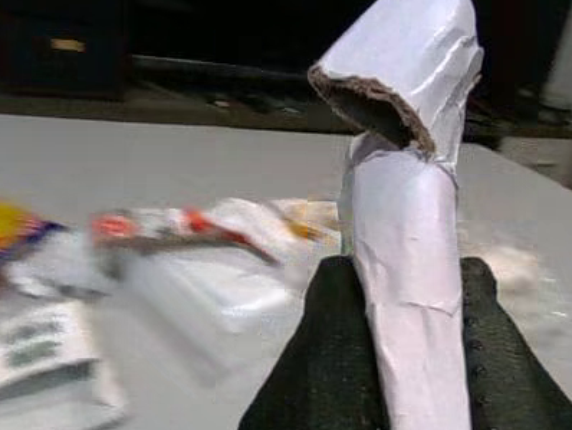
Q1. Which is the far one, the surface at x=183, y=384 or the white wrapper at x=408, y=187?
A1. The surface at x=183, y=384

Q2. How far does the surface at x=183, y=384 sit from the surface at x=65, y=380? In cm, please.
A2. Approx. 6.6 centimeters

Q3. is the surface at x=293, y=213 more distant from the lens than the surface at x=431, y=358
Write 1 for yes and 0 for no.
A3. 1

